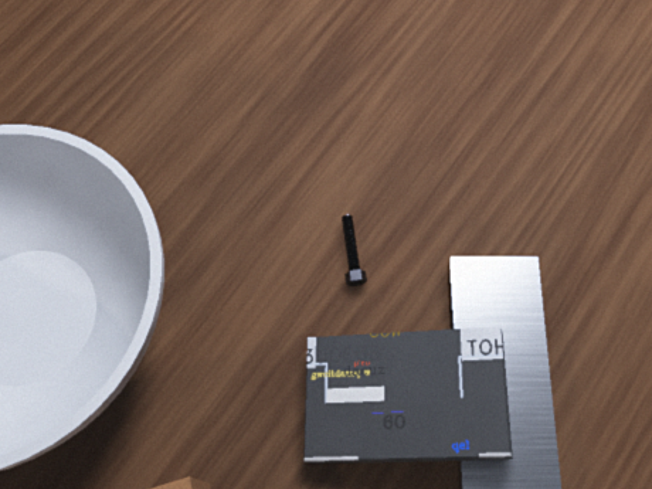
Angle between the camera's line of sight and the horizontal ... 70°
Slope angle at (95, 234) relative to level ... 39°
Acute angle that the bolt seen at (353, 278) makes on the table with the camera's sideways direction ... 83°
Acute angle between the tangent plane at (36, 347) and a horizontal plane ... 0°
